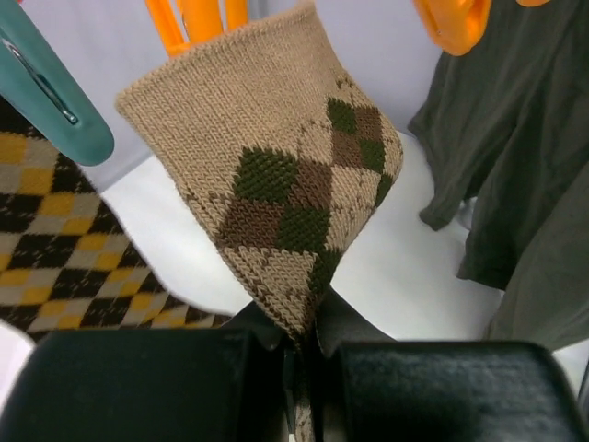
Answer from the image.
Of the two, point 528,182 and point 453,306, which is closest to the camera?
Point 528,182.
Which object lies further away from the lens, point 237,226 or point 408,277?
Point 408,277.
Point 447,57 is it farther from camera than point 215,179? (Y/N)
Y.
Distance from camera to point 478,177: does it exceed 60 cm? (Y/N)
N.
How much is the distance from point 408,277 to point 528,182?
18.6 cm.
